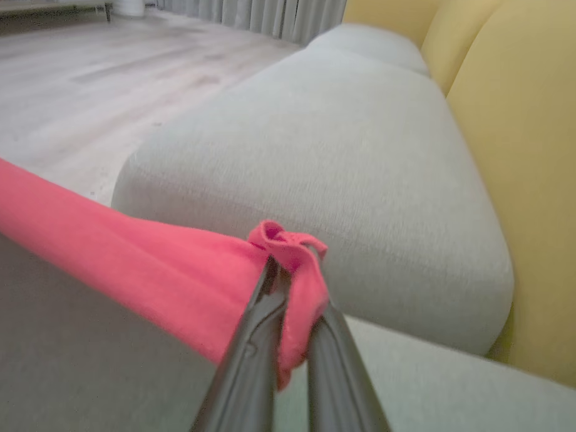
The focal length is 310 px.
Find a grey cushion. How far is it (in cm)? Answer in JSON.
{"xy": [324, 151], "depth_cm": 45.0}
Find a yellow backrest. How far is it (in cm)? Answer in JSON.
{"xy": [568, 96], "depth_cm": 44.0}
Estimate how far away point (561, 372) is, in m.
0.331
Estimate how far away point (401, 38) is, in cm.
183.5
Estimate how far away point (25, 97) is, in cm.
117.5
